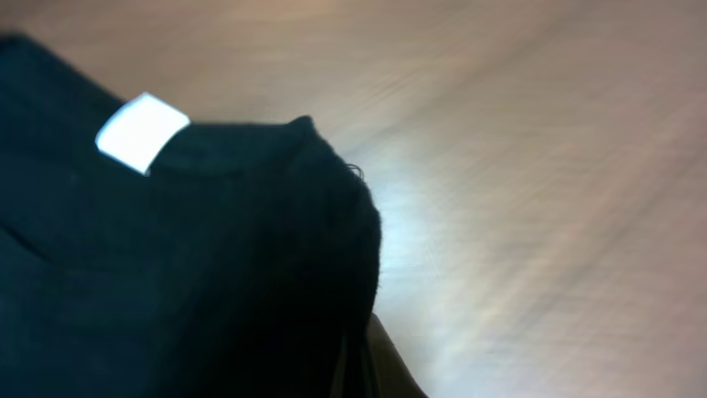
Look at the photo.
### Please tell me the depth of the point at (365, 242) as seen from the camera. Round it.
0.19 metres

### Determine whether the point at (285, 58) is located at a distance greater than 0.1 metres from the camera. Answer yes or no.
Yes

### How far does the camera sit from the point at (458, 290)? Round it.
0.18 metres

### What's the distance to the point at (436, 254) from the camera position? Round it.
0.19 metres

